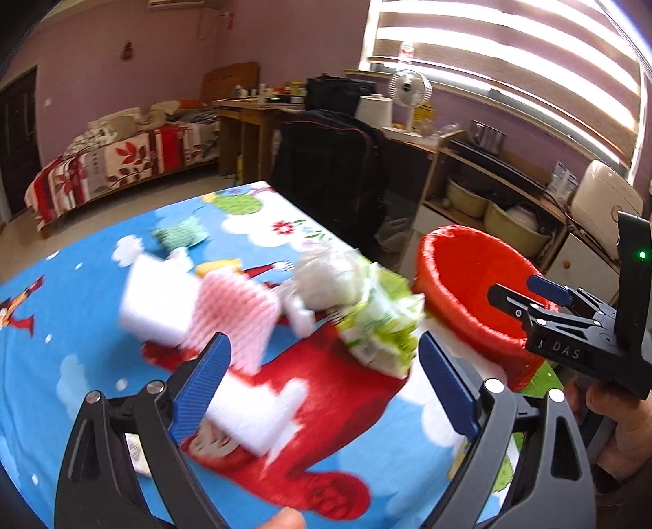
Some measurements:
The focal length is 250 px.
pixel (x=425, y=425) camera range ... 18.5 cm.
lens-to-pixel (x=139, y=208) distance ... 152.6 cm.
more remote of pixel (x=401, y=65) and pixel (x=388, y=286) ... Pixel (x=401, y=65).
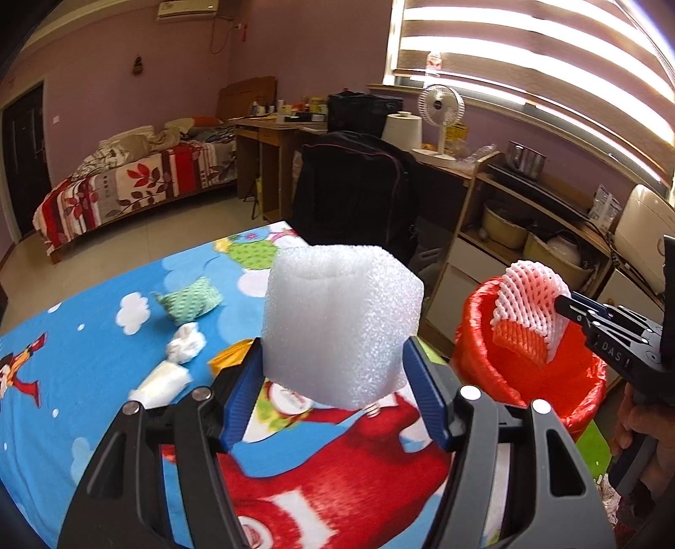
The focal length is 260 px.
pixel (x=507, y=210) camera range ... 76.3 cm.
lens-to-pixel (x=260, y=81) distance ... 173.9 cm.
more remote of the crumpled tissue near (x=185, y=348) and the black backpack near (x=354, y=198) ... The black backpack.
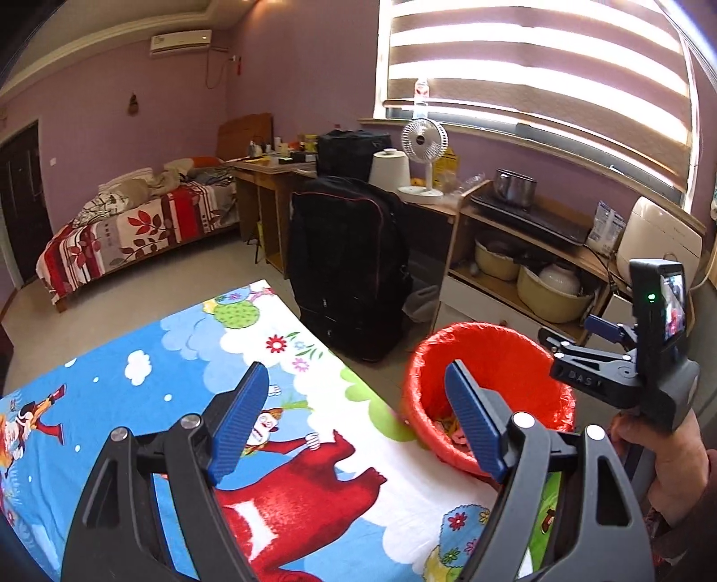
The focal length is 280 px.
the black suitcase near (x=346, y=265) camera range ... 96.6 cm.
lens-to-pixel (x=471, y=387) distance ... 9.2 cm.
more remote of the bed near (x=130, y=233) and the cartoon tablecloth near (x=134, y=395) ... The bed.
